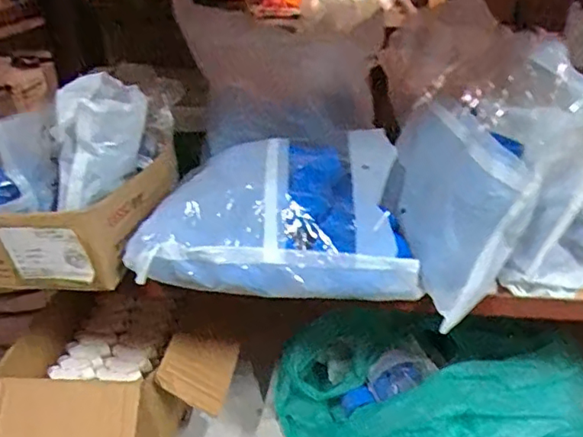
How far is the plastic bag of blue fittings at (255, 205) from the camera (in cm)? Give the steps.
Opposite edges: (122, 261), (417, 261)
Real size ≈ 36.9 cm
Size in pixels = 417 - 122 = 295 px
Focal length ≈ 570 px
Distance from the camera = focal length · real size / size in pixels = 570 · 36.9 / 295 = 71.3 cm
